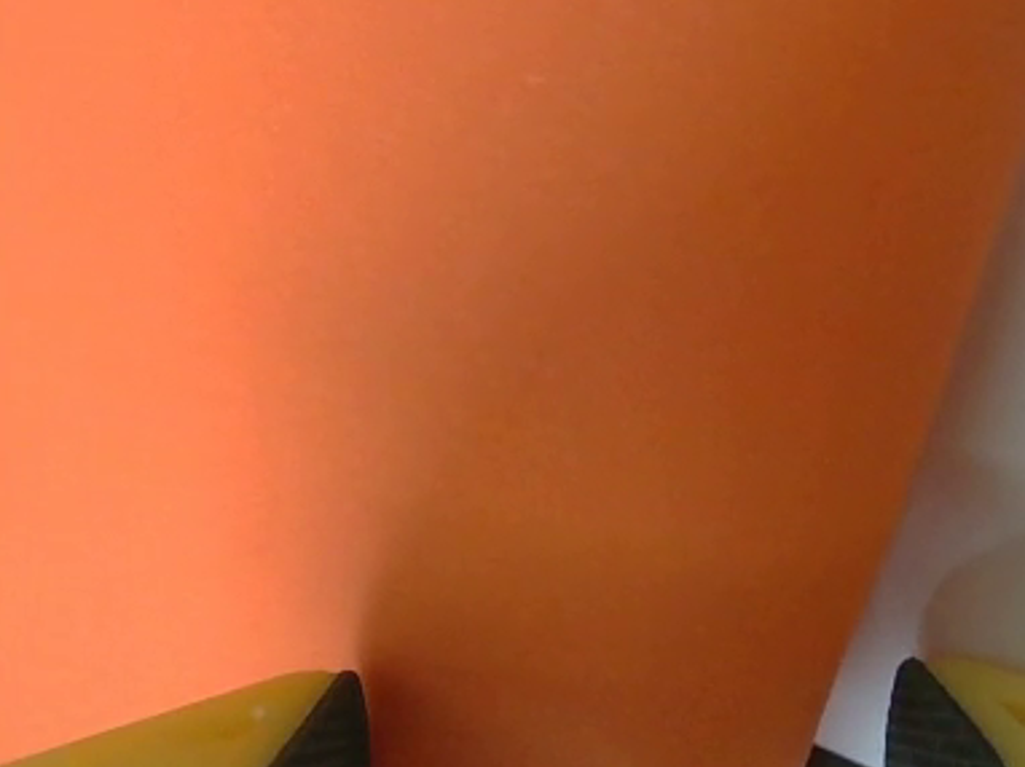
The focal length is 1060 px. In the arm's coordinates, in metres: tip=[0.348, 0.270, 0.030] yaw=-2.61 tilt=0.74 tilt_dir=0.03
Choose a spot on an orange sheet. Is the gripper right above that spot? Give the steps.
Orange sheet: at (503, 138)
Going straight down, the gripper lands at: (629, 721)
Offset right in the picture ≈ -0.007 m
Offset up in the picture ≈ 0.051 m
Picture right, in the arm's axes = (cos(yaw), sin(yaw)) = (cos(-2.61), sin(-2.61)) = (-0.862, -0.507)
Picture up, in the arm's axes = (-sin(yaw), cos(yaw)) = (0.507, -0.862)
Move = offset right * picture right + offset up * picture up = -0.007 * (-0.862, -0.507) + 0.051 * (0.507, -0.862) = (0.032, -0.040) m
Goal = tip + move = (0.348, 0.270) + (0.032, -0.040) = (0.380, 0.230) m
Distance to move = sqrt(0.032^2 + (-0.040)^2) = 0.051 m
Lined up (within 0.02 m)? 0.051 >= 0.02, so no
